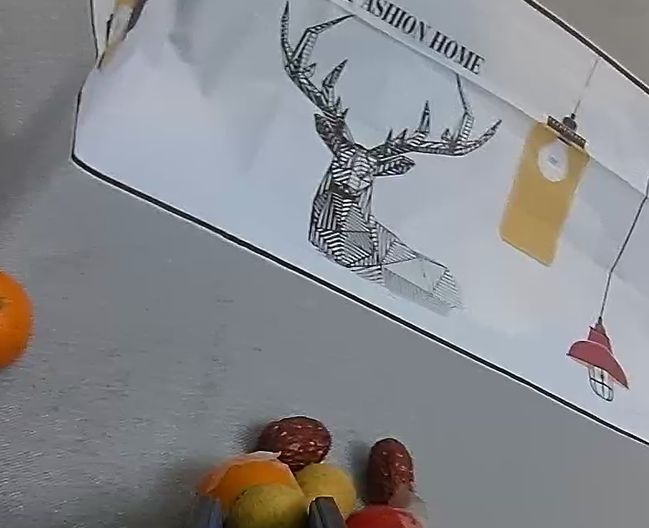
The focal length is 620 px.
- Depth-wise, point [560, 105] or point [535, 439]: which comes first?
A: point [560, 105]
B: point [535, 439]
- B: point [535, 439]
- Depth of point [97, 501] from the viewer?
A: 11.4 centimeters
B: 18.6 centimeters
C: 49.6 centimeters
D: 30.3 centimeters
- B: 18.6 centimeters
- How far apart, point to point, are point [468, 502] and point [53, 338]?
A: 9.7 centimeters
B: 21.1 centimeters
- B: 21.1 centimeters
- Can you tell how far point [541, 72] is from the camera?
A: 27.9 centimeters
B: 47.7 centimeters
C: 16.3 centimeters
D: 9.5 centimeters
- B: 47.7 centimeters
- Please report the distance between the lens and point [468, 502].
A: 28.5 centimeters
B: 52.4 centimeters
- A: 28.5 centimeters
